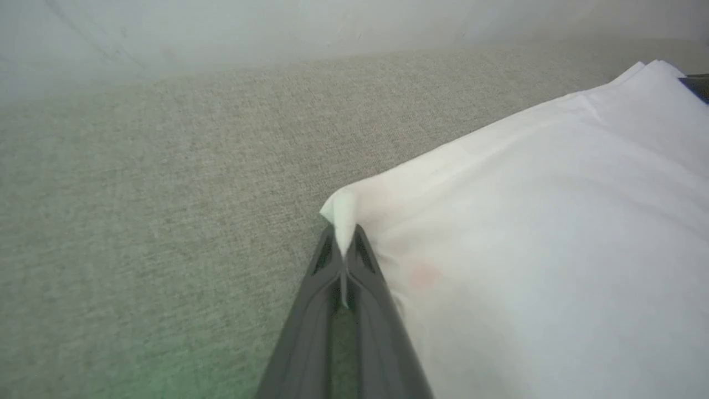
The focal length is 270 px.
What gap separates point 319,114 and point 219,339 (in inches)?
4.34

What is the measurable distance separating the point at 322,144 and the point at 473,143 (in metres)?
0.081

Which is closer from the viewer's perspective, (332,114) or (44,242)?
(44,242)

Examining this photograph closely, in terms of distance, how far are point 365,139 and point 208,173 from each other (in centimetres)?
7.4

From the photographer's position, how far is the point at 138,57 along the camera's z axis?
228mm

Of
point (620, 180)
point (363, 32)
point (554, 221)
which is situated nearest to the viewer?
point (554, 221)

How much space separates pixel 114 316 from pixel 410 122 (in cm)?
14.9

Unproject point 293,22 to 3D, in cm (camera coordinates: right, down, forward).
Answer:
(-5.2, -15.1, 24.0)

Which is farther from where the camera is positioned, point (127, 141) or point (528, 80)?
point (528, 80)

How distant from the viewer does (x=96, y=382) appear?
74 mm

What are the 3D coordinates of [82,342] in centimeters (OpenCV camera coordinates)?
(-8.1, 4.5, 7.8)

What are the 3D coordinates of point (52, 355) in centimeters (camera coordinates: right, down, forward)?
(-8.9, 4.8, 7.5)

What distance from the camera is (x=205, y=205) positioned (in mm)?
107

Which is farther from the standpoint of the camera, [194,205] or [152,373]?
[194,205]

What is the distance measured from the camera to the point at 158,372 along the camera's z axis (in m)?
0.079

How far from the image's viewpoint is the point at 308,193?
116 mm

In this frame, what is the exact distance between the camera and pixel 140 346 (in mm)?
81

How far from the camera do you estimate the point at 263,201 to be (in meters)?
0.111

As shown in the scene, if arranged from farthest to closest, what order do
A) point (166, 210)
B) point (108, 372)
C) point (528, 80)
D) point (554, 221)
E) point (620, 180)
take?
point (528, 80) → point (620, 180) → point (554, 221) → point (166, 210) → point (108, 372)

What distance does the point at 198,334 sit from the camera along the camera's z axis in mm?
85

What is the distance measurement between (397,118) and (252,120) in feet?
0.253

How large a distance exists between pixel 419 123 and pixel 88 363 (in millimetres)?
165

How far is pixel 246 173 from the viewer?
117 millimetres
